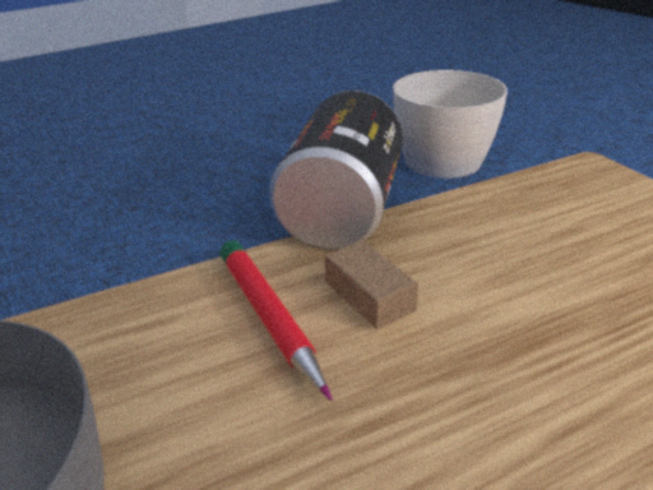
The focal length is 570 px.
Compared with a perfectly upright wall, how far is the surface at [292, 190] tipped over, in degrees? ~0 degrees
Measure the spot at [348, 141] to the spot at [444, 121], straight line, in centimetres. ~10.6 centimetres
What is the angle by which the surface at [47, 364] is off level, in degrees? ~84 degrees
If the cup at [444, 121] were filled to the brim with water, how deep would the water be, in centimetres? ~6.1 centimetres
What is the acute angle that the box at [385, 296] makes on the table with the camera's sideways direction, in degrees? ~57 degrees
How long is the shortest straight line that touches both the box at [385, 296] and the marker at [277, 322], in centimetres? ~3.5 centimetres
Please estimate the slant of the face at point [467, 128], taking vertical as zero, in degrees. ~7 degrees
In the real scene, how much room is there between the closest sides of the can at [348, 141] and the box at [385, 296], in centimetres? ~1.1 centimetres
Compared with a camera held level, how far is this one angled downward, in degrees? ~34 degrees
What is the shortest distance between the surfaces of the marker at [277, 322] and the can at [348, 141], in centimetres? ~2.9 centimetres
